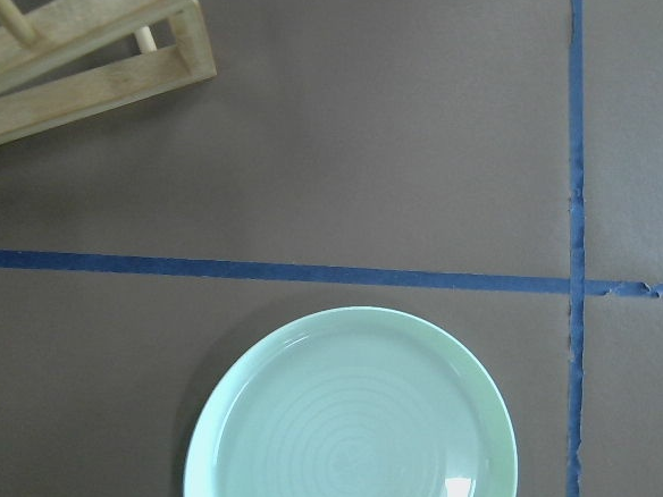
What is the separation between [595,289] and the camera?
0.341 m

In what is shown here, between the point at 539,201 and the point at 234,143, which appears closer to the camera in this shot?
the point at 234,143

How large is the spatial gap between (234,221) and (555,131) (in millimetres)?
217

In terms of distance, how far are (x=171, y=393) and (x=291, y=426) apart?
71 mm

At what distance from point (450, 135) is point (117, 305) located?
22.7cm

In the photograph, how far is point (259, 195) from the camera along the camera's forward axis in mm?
319

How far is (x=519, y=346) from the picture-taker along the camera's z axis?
0.333 m

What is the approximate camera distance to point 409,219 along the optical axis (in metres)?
0.330

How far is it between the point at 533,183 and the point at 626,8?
145 mm

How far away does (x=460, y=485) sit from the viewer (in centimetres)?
31.3

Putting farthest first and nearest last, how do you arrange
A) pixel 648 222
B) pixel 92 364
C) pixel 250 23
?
pixel 648 222, pixel 250 23, pixel 92 364

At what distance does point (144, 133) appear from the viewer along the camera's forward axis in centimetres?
31.4

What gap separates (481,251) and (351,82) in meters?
0.135

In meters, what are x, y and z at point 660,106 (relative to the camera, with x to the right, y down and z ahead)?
(0.226, -0.098, 0.359)

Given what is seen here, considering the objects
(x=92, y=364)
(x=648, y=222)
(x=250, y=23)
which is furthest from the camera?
(x=648, y=222)

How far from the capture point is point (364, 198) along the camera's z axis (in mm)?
327

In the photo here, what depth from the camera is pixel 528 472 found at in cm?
32.6

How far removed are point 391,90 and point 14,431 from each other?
29.7 cm

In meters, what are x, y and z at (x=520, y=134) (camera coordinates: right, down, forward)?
(0.123, -0.074, 0.343)

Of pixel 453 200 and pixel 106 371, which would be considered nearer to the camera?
pixel 106 371

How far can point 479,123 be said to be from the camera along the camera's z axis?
13.40 inches

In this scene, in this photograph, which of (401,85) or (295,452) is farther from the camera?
(401,85)

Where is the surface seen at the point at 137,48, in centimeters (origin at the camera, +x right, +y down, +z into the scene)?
(-11.5, -11.9, 31.7)
